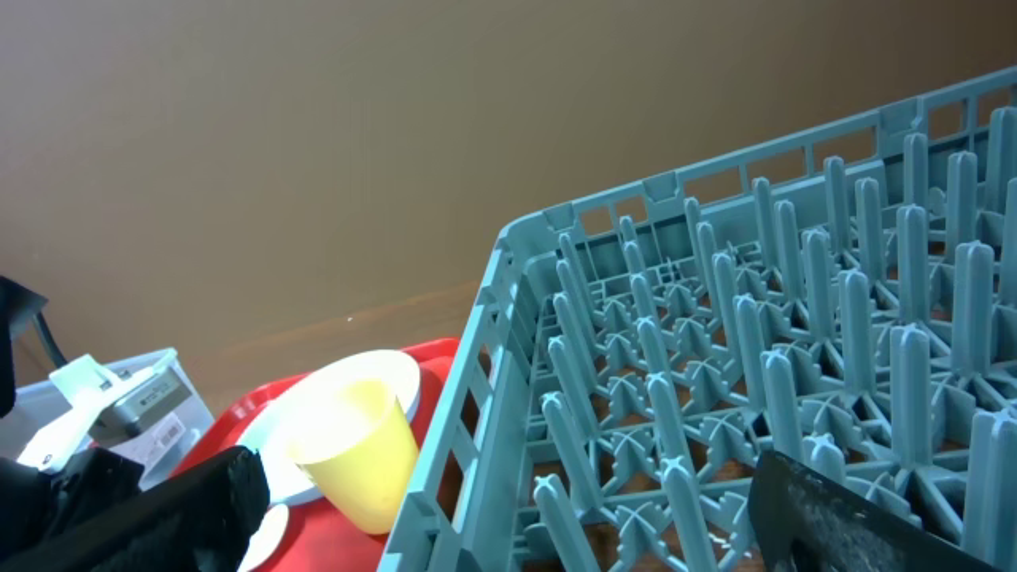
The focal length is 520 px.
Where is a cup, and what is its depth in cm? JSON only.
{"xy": [329, 429], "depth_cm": 34.8}
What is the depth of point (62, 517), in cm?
23.0
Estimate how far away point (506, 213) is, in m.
0.63
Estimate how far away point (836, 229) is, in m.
0.41
